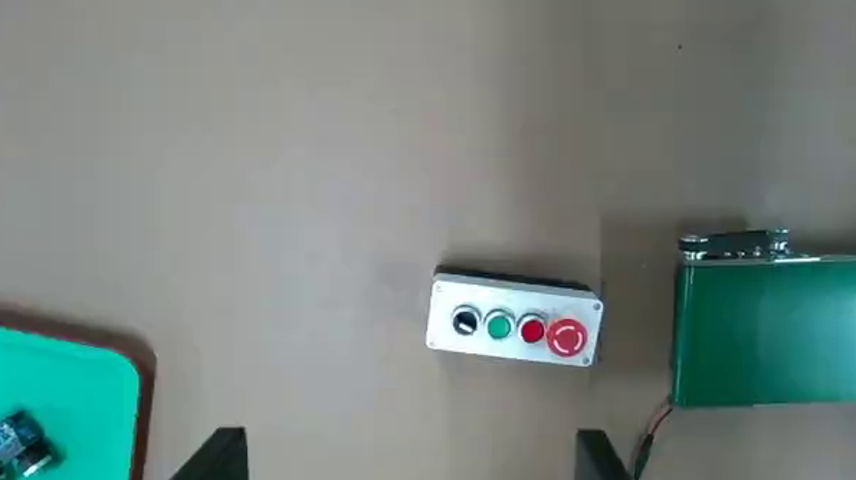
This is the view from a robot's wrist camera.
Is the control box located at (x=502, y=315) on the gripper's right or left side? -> Right.
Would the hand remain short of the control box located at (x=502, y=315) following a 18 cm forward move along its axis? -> Yes.
